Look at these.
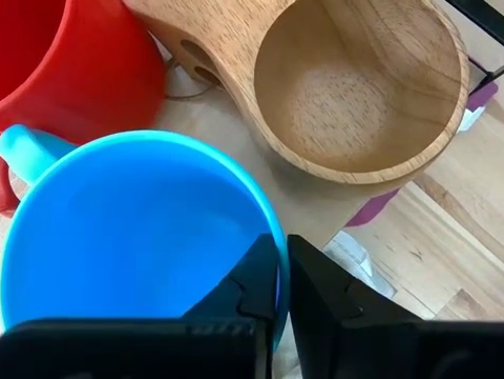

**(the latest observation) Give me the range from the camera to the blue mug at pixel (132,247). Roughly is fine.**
Around 14 cm.

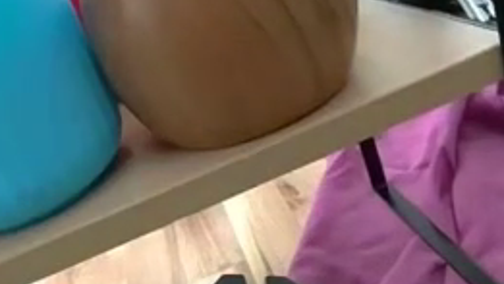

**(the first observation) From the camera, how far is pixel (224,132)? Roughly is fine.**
Around 21 cm.

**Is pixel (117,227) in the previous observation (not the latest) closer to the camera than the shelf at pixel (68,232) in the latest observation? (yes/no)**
Yes.

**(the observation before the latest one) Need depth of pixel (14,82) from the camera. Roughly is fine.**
Around 17 cm.

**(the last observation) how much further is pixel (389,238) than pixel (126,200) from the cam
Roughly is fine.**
Around 18 cm.

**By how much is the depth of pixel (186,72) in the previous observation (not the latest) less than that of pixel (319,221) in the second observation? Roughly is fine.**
21 cm.

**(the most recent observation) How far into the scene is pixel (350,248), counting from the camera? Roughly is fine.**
Around 39 cm.

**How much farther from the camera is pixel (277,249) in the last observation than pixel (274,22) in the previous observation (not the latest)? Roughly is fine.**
28 cm.

